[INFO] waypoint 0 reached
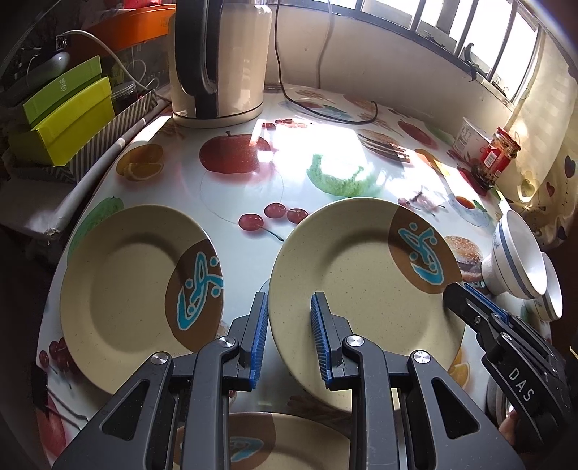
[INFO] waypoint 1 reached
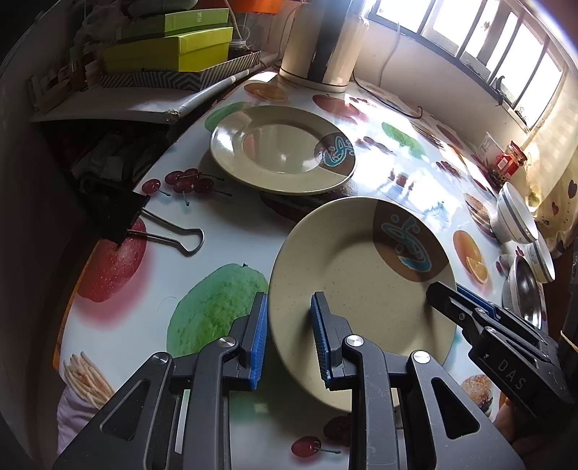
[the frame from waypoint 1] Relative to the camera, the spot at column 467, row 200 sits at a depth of 0.27 meters.
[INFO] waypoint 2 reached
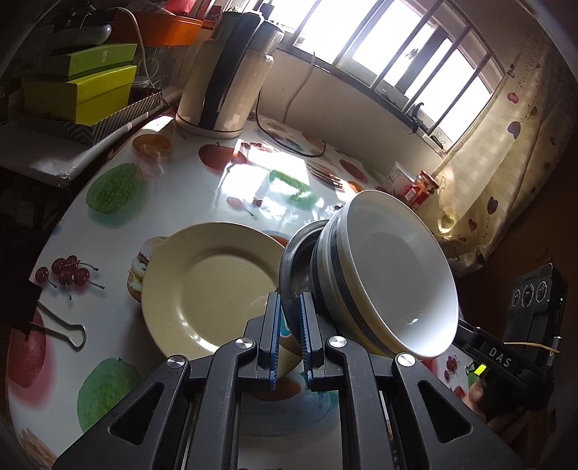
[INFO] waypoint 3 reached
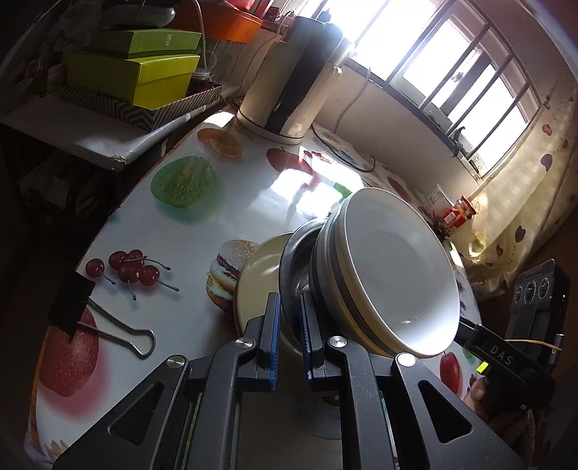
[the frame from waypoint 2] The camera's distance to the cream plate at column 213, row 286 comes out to 0.17 meters.
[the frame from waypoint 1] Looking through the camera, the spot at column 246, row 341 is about 0.08 meters away.
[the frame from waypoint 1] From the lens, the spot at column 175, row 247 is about 0.15 meters away.
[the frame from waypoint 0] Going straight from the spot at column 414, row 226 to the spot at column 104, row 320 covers 0.24 meters.
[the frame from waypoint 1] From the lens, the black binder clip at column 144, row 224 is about 0.15 meters away.
